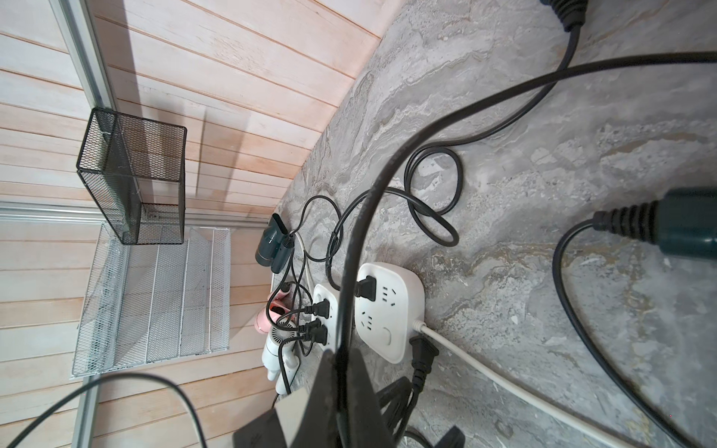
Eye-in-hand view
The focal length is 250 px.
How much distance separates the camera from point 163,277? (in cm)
69.6 centimetres
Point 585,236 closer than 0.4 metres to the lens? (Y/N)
Y
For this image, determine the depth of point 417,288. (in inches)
10.7 inches
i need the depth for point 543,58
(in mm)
195 millimetres
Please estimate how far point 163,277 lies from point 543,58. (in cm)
86.8 centimetres
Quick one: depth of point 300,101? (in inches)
20.0 inches
